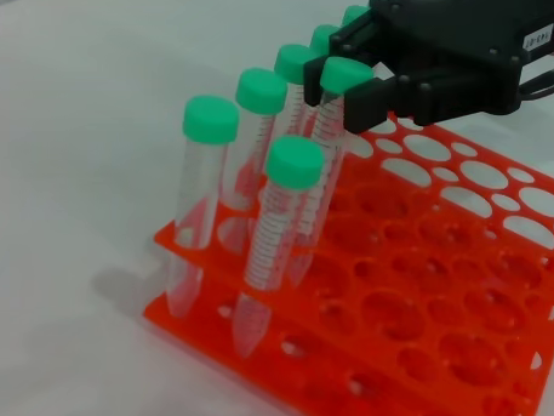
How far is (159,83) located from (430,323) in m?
0.277

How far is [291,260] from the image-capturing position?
0.301 meters

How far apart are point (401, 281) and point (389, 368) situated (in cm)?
5.6

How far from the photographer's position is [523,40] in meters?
0.314

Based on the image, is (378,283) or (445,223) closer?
(378,283)

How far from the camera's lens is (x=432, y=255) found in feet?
1.143

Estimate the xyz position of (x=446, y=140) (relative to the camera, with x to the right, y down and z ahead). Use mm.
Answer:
(101, -40, 435)

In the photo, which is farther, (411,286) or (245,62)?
(245,62)

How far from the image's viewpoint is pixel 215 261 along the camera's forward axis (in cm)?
29.3

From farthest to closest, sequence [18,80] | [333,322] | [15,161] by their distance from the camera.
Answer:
[18,80] → [15,161] → [333,322]

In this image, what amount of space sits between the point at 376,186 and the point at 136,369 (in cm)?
16.0

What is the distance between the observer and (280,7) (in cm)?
65.4

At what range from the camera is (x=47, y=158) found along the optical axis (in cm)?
39.8

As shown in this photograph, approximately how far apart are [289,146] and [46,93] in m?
0.243

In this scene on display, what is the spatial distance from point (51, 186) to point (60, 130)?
0.170 feet

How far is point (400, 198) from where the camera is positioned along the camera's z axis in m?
0.388

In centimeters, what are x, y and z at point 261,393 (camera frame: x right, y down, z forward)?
(-0.6, 7.7, 30.8)

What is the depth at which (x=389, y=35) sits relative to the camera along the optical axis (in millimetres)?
316

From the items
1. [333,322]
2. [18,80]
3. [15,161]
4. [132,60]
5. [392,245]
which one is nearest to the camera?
[333,322]

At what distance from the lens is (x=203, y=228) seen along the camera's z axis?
29.2cm

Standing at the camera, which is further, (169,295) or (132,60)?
(132,60)

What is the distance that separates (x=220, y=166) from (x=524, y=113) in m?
0.403

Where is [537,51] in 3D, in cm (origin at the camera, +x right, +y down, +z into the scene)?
(11.7, -7.0, 32.9)
